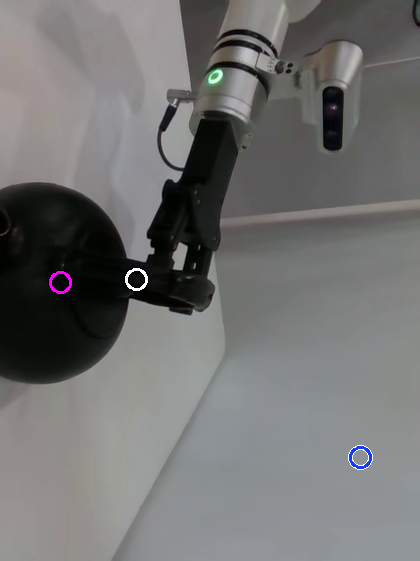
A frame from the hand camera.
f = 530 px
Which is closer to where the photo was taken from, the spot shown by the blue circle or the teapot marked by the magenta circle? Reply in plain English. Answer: The closer one is the teapot marked by the magenta circle.
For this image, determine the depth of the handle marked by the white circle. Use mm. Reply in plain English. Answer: Estimated at 299 millimeters.
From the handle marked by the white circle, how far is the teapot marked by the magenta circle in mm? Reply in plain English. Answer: roughly 43 millimeters
